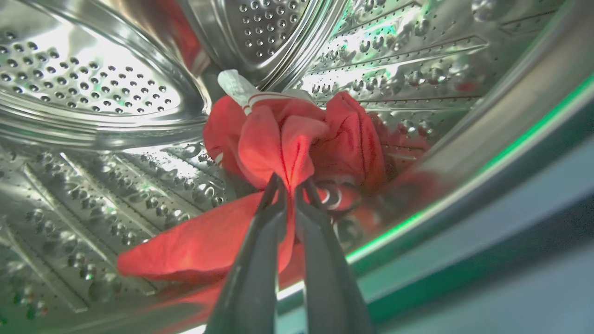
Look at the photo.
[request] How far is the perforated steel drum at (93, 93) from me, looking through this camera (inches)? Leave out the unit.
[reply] 11.3
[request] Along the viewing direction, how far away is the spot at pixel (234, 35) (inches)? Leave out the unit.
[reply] 12.0
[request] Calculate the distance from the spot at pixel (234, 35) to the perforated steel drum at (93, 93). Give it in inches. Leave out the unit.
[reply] 7.8
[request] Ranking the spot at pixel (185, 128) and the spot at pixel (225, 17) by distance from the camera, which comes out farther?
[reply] spot at pixel (185, 128)
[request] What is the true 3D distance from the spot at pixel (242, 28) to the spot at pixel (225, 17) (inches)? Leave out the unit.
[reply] 1.0
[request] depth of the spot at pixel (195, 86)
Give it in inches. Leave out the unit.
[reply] 13.2
